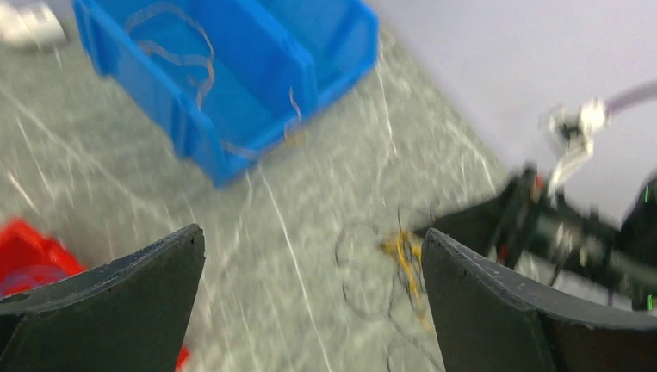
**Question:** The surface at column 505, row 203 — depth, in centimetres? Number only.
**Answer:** 31.8

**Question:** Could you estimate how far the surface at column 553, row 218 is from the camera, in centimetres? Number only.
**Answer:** 31.6

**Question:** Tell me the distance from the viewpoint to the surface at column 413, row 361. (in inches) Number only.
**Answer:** 17.9

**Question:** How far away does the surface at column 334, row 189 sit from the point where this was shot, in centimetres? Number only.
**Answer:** 50.6

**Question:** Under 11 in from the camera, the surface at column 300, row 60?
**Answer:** No

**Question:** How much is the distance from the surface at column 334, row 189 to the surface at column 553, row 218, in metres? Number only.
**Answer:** 0.265

